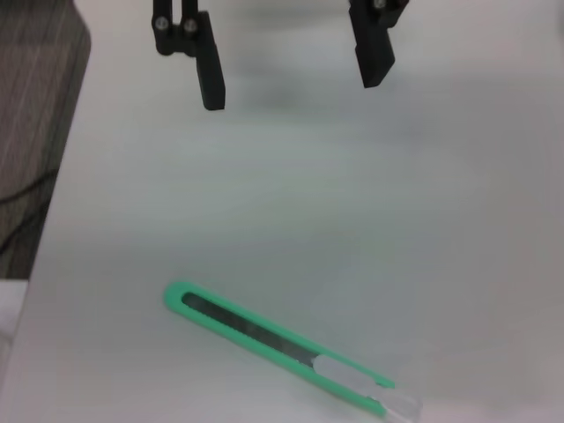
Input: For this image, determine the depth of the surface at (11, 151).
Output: 1162 millimeters
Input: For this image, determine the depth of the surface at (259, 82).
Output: 329 millimeters
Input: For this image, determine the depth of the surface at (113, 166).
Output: 306 millimeters
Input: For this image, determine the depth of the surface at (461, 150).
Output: 298 millimeters
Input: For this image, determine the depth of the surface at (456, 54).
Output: 330 millimeters
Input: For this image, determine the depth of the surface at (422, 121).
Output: 309 millimeters
